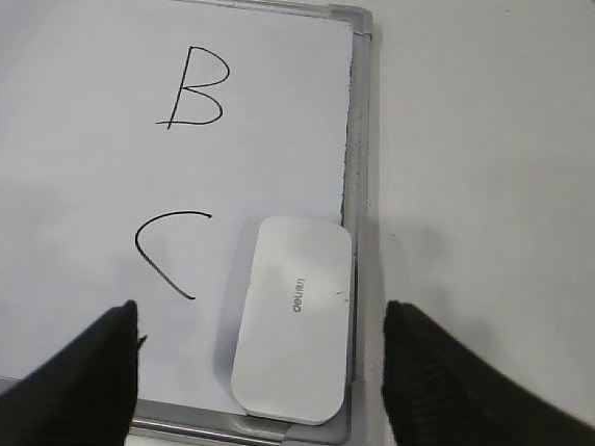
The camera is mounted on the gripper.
### How wide does the hand have to open to take the eraser?
(a) 1.5 inches (b) 2.4 inches
b

### Which is nearer to the camera, would you say: the eraser or the blackboard?
(a) the eraser (b) the blackboard
a

